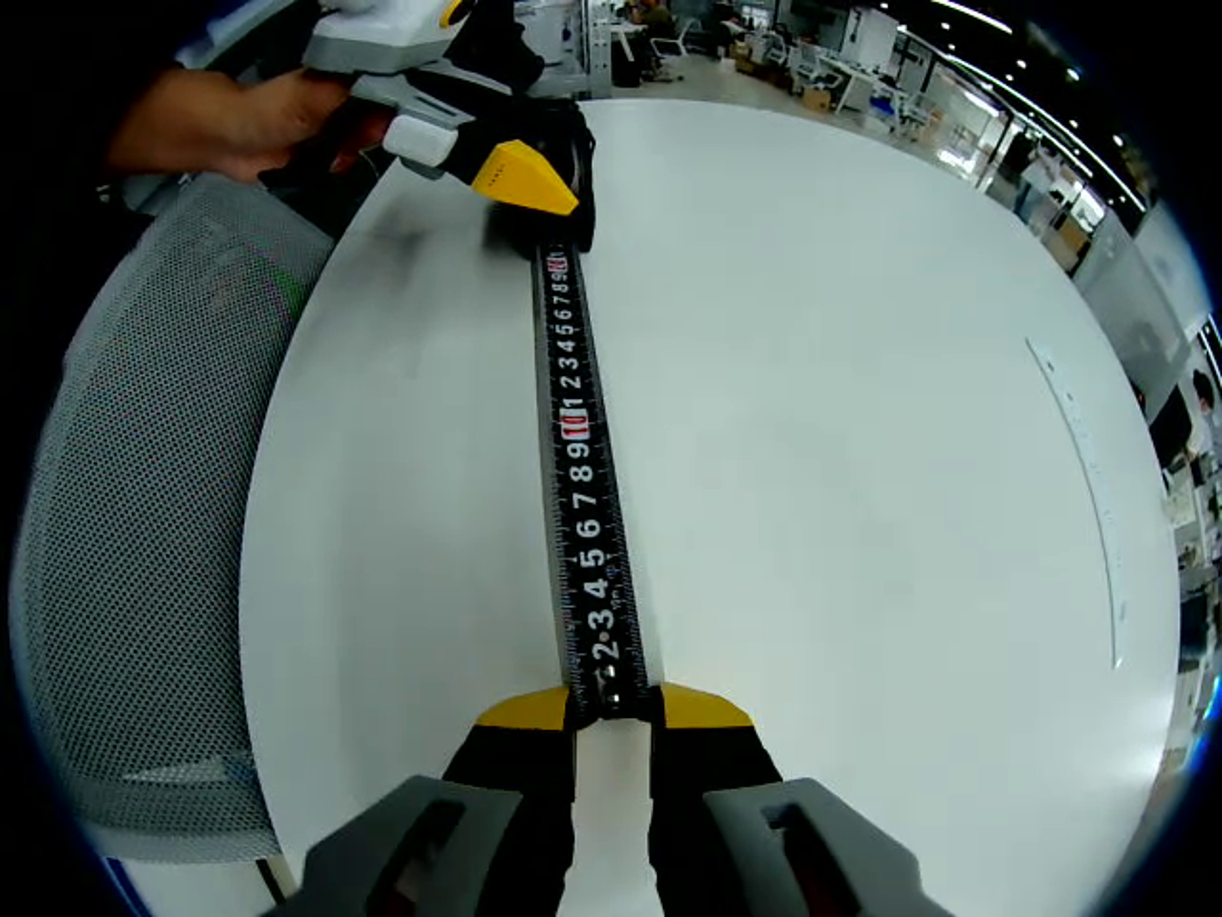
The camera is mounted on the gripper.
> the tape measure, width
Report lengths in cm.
2.3
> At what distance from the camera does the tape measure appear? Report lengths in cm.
11.8
